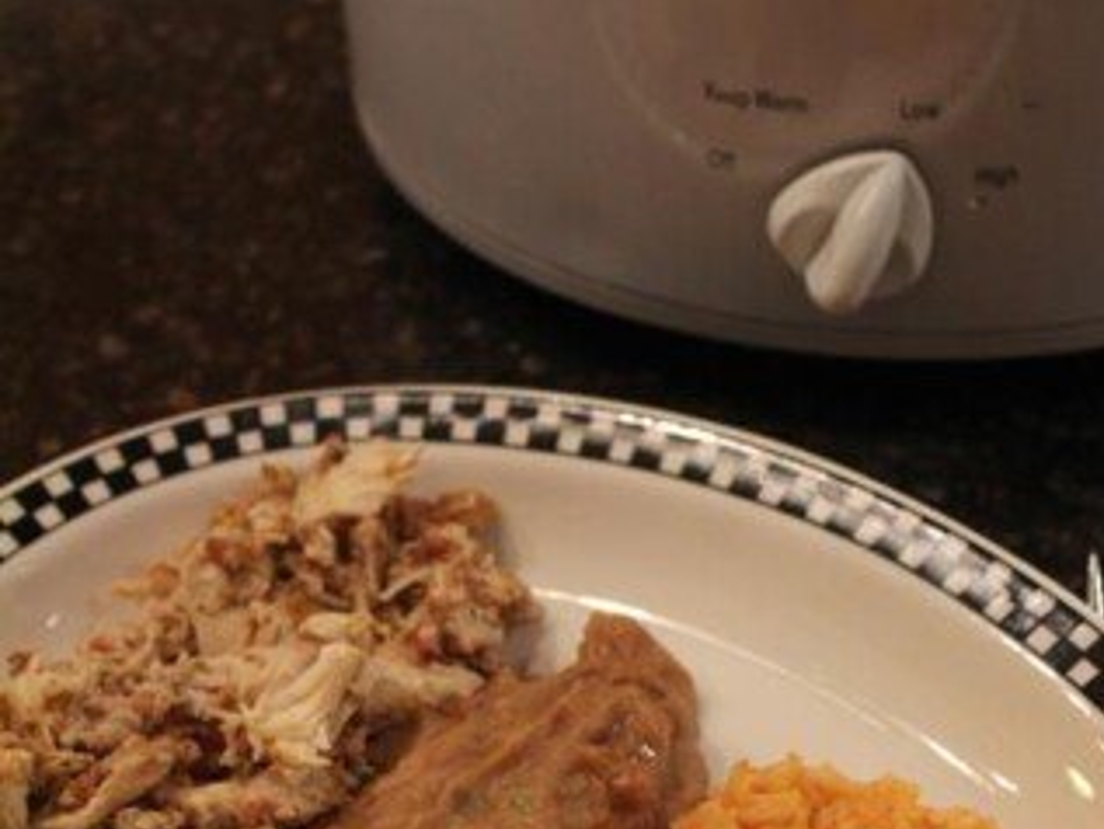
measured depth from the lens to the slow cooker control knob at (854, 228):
70.4 cm
